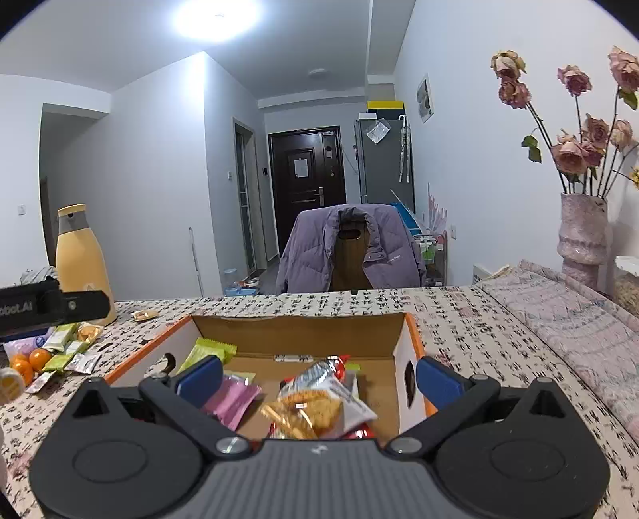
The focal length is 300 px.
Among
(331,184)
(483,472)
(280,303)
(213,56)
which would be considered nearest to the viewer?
(483,472)

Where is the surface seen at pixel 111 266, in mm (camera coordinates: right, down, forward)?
(-2463, -255, 2863)

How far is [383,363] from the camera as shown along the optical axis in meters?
0.387

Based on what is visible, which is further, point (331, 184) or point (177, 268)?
point (331, 184)

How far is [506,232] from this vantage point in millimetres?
1059

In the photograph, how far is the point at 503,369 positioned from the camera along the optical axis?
0.331m

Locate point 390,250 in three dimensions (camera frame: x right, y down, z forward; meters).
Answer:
(0.282, -0.155, 1.173)

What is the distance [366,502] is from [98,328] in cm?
71.4

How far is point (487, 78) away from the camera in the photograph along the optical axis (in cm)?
89.2

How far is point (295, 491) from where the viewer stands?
43 millimetres

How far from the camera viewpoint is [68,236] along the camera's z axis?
50.0 cm

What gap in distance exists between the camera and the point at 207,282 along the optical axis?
2842 millimetres

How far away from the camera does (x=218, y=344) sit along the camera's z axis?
341 mm

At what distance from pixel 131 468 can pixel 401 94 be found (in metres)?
3.469

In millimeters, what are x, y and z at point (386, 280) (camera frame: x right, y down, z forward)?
(264, -32, 1171)

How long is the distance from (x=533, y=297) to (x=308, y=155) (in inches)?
177.00

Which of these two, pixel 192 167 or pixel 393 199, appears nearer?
pixel 192 167

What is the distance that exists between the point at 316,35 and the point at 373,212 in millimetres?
2474

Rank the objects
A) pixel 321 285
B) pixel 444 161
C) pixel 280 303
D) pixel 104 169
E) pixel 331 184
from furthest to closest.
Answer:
1. pixel 331 184
2. pixel 104 169
3. pixel 444 161
4. pixel 321 285
5. pixel 280 303

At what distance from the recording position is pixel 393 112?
2675mm

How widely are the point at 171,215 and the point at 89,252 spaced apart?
2406 millimetres

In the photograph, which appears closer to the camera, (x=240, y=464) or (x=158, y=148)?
(x=240, y=464)

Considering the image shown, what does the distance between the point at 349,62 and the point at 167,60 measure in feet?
6.967
